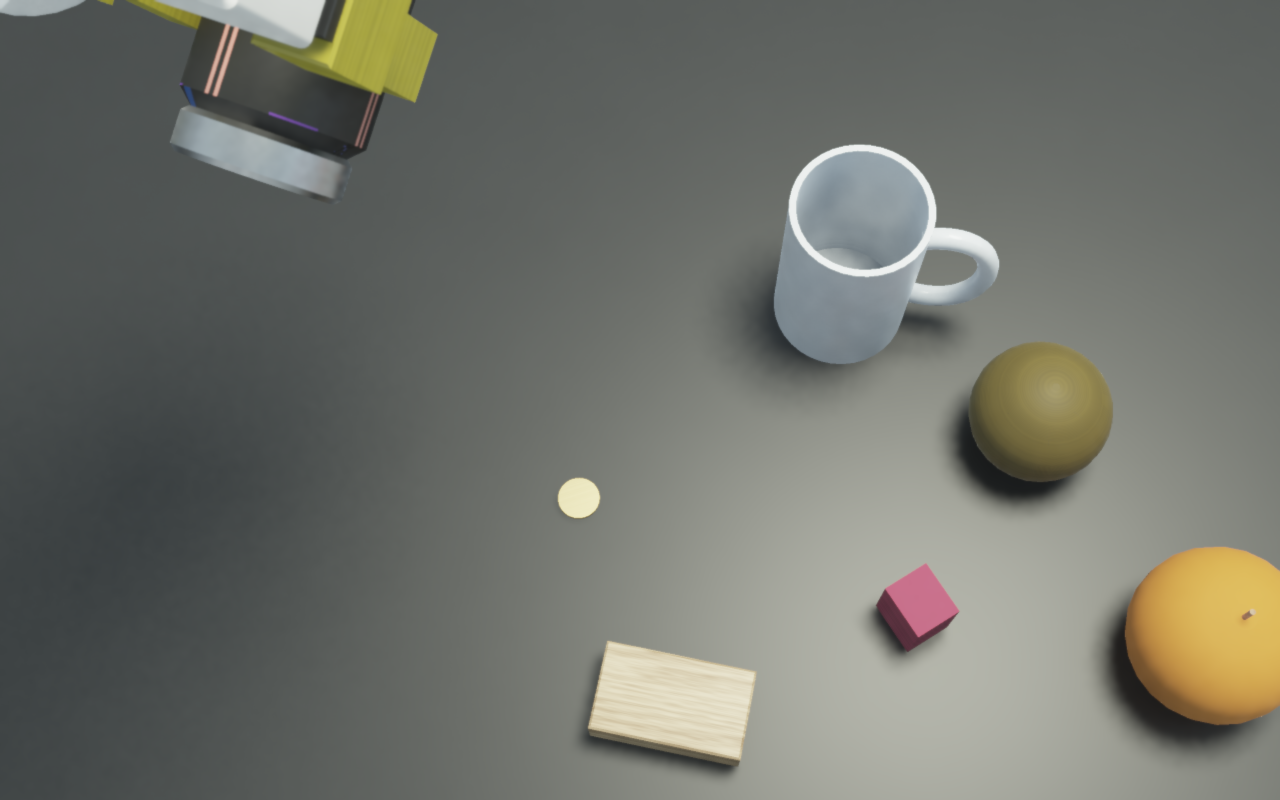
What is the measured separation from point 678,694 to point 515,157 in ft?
0.99

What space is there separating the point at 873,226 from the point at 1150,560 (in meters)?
0.21

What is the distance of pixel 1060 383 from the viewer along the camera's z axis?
726 millimetres

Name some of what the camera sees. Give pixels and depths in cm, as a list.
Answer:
- coin (578,498): 77.8 cm
- block (672,703): 72.1 cm

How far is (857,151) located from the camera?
72.6 centimetres

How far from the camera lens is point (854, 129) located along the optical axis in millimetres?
849

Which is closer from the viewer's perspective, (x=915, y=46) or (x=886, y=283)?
(x=886, y=283)

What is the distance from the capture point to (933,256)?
0.82 metres

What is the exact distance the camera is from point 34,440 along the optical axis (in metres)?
0.79

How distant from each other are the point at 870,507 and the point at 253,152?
0.39m

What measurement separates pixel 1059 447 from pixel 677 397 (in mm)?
188

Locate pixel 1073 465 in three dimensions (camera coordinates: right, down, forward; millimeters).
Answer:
(201, 30, 737)

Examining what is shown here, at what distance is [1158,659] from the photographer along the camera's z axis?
2.281 feet

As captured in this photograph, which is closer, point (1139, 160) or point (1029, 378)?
point (1029, 378)

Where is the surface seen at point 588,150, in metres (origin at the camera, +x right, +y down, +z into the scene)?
(-0.027, -0.133, 0.847)

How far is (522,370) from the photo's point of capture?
2.637ft

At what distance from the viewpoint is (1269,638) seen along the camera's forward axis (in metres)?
0.68
